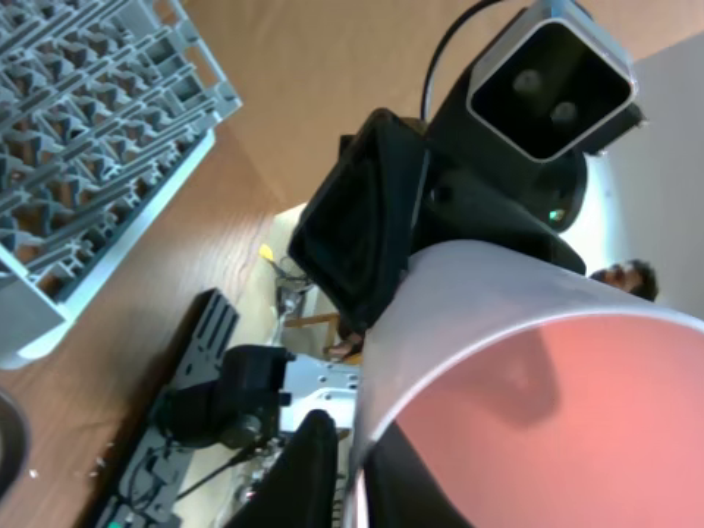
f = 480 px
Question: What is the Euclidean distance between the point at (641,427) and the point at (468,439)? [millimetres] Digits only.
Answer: 42

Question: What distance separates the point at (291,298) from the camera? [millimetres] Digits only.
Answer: 2741

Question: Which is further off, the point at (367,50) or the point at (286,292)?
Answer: point at (286,292)

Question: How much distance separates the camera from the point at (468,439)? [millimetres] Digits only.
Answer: 130

